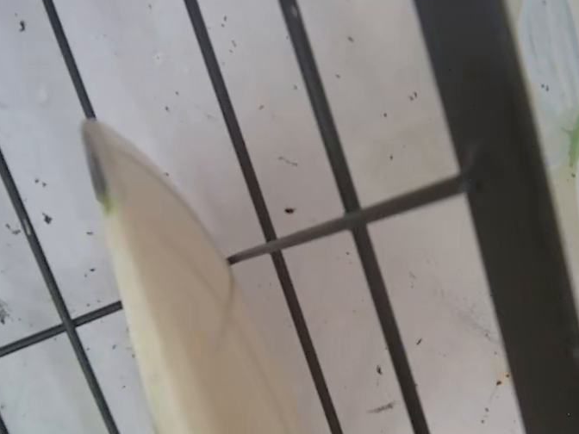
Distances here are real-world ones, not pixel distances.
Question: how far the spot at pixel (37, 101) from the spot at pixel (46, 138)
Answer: 0.010 m

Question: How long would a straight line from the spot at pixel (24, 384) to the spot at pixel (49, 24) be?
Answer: 0.103 m

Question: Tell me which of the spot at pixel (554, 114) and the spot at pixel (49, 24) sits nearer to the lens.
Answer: the spot at pixel (49, 24)

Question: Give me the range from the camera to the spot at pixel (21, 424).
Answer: 0.183 m

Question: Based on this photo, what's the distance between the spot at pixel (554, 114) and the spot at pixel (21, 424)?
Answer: 0.233 m

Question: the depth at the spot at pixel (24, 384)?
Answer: 0.185 m

